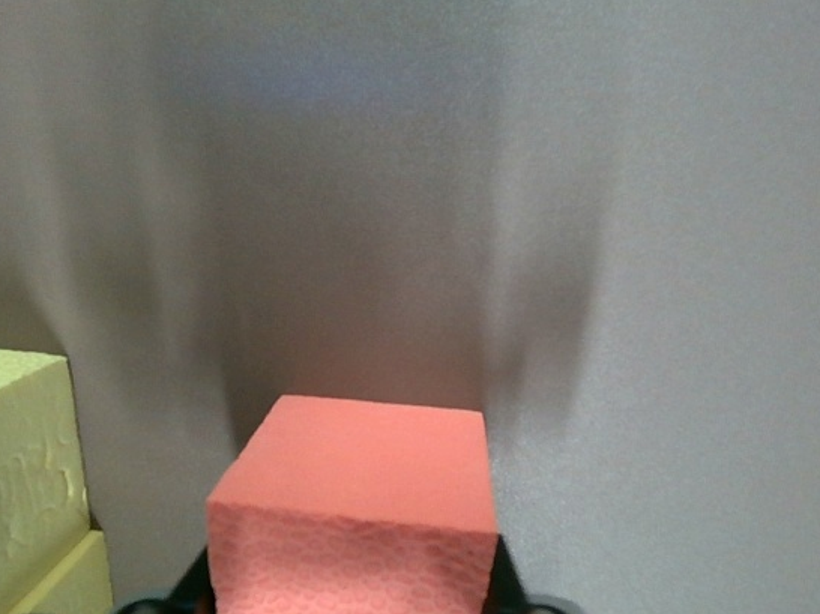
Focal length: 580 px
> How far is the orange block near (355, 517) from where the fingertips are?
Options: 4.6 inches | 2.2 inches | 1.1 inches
2.2 inches
